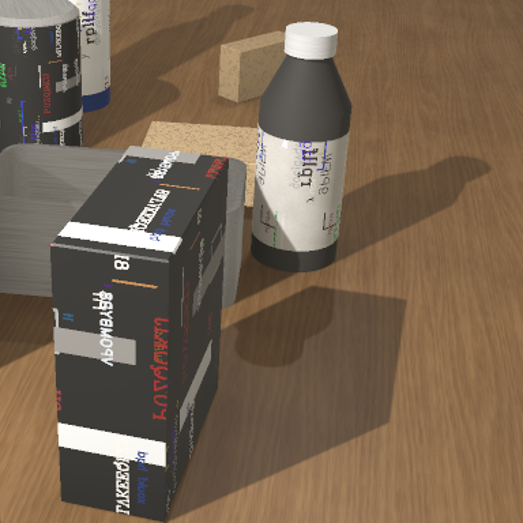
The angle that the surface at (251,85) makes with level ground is 90 deg.
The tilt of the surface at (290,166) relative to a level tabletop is 90 deg.
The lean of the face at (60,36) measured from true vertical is 0 deg.
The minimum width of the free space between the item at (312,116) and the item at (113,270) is 5 in.
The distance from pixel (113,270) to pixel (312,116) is 10 in.
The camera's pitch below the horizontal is 29 deg.
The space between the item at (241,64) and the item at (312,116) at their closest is 10 in.
